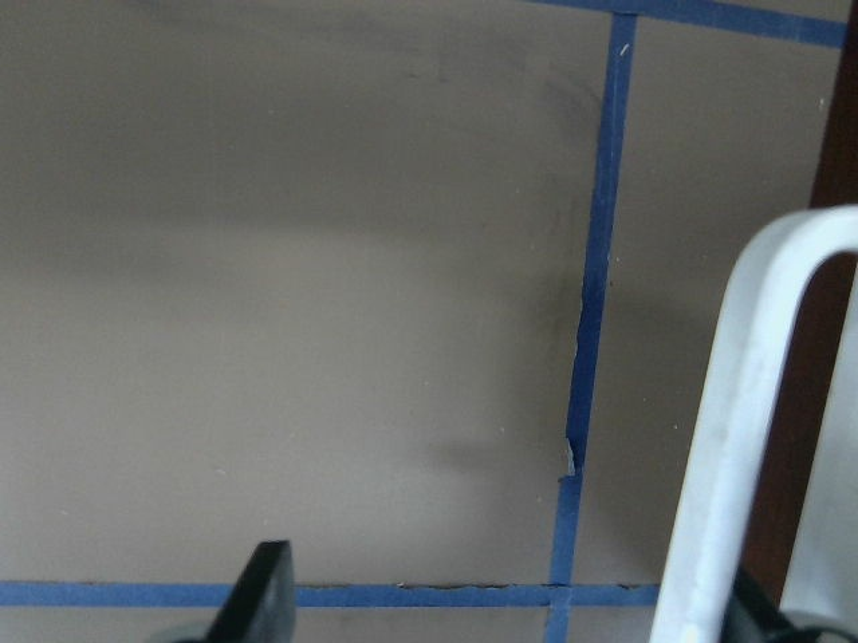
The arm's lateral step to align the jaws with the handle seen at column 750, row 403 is 4.5 centimeters right.
